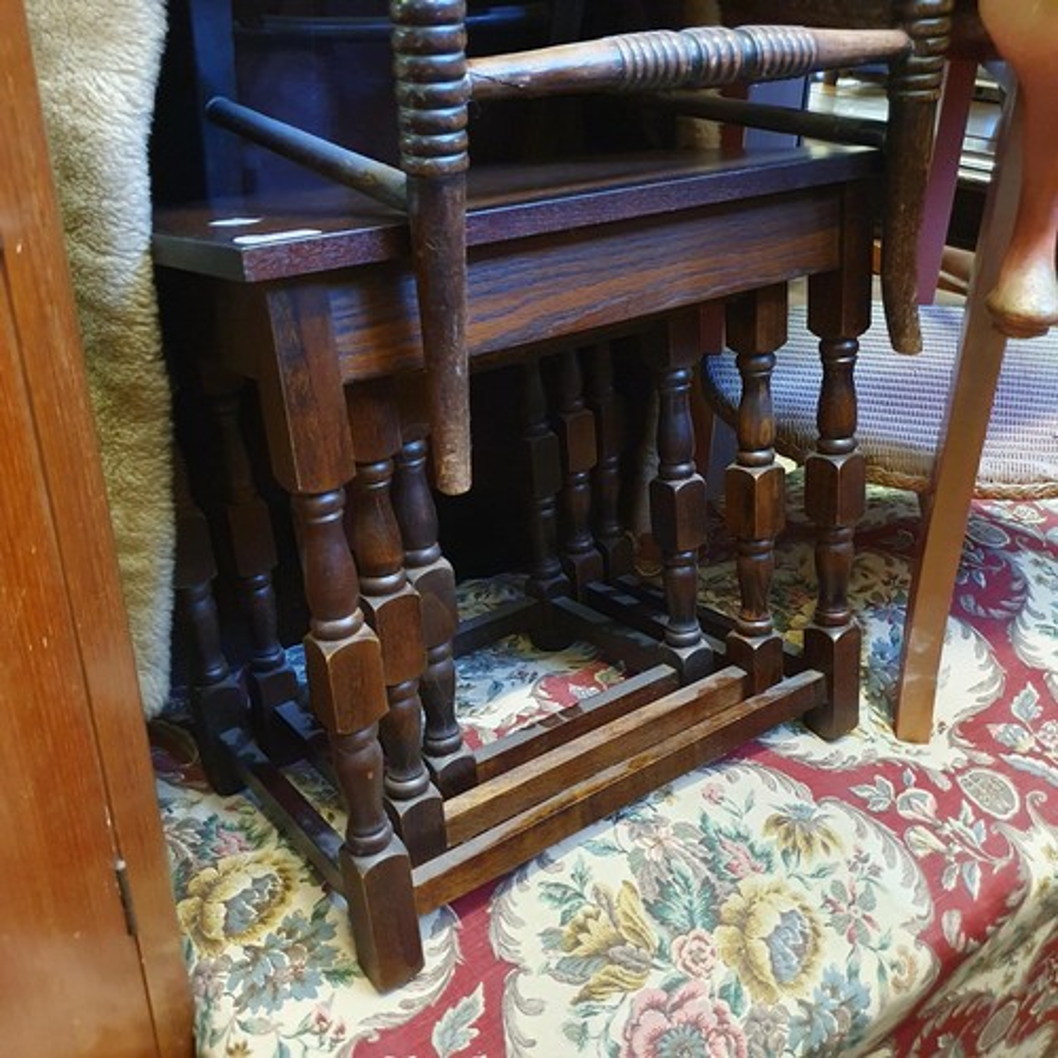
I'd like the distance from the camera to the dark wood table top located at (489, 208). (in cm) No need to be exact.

115 centimeters

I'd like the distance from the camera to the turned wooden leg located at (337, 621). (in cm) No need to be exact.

118 centimeters

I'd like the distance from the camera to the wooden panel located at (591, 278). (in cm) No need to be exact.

122 centimeters

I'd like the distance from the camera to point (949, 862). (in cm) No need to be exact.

139 centimeters

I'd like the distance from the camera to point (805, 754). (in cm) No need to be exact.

151 centimeters

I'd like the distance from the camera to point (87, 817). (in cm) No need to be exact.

113 centimeters

